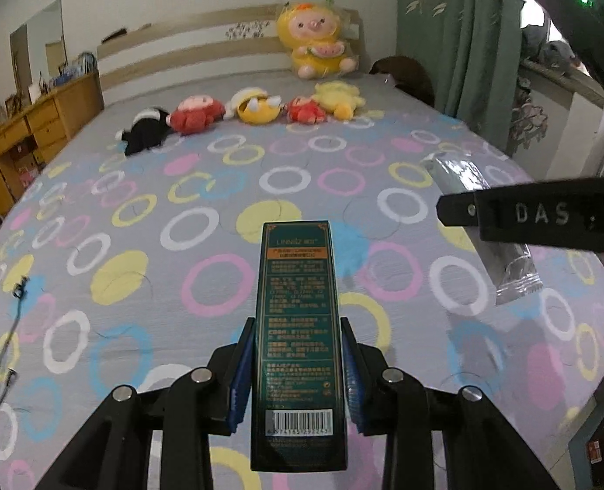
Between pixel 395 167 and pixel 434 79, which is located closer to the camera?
pixel 395 167

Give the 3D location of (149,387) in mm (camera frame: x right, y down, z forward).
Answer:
(-172, 159, 235)

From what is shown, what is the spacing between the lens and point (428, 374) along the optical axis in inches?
10.02

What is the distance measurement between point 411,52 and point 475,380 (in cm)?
185.3

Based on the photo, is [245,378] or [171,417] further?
[245,378]

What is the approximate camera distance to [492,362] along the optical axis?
253 millimetres

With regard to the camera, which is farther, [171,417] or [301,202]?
[301,202]

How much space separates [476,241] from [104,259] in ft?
1.65

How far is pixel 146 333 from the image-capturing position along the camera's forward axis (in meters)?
0.28

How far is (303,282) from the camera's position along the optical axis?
116mm

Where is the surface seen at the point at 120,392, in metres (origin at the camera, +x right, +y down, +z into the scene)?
(-0.054, 0.044, 0.057)

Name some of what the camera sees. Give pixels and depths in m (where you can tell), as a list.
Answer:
- black cable [11,377]
- wrapper [466,178]: 0.136 m
- dark green carton box [297,313]: 0.107 m
- bed [125,269]: 0.357 m
- wooden dresser [24,138]

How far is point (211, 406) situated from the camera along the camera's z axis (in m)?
0.06

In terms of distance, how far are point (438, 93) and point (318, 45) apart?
70.3 cm

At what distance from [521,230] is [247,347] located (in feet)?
0.34

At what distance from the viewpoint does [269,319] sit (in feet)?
0.35

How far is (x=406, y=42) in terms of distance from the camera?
4.321ft

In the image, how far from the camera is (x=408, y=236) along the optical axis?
0.41 m
